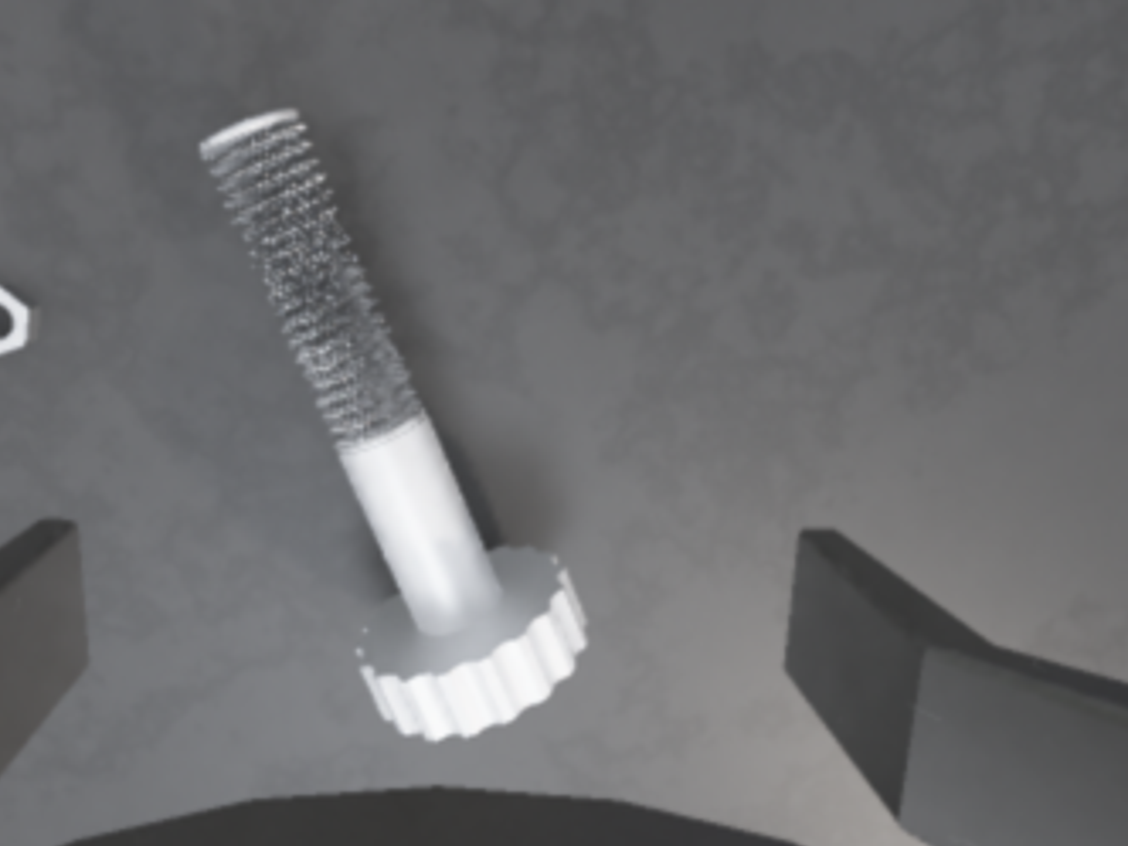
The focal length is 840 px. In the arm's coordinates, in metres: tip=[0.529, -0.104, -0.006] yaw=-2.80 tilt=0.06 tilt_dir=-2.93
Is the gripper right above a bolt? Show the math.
Bolt: pixel (399, 470)
Where the gripper would land: (424, 448)
Offset right in the image ≈ -0.005 m
Offset up in the image ≈ -0.004 m
Image right, in the arm's axes = (cos(yaw), sin(yaw)) = (cos(-2.80), sin(-2.80)) = (-0.942, -0.335)
Image up, in the arm's axes = (-sin(yaw), cos(yaw)) = (0.335, -0.942)
Move = offset right * image right + offset up * image up = -0.005 * (-0.942, -0.335) + (-0.004) * (0.335, -0.942) = (0.003, 0.005) m
New position = tip + move = (0.529, -0.104) + (0.003, 0.005) = (0.532, -0.099) m
Distance to move = sqrt(0.003^2 + 0.005^2) = 0.006 m
Lined up (within 0.02 m)? 0.006 < 0.02, so yes
